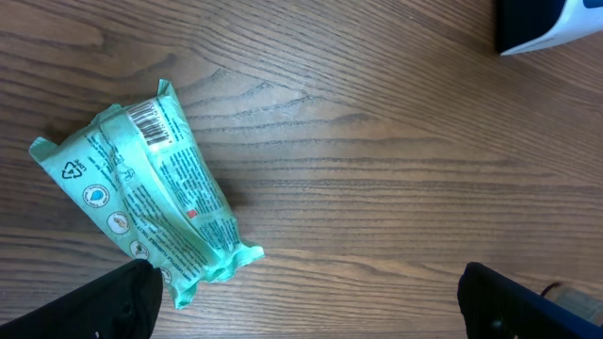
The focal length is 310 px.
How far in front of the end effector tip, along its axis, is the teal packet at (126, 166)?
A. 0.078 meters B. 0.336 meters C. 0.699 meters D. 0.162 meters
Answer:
A
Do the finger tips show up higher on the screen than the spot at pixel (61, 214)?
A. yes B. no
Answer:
B
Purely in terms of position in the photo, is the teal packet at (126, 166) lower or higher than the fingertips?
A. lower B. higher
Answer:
B
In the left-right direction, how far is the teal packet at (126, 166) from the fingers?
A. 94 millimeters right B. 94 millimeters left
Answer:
B
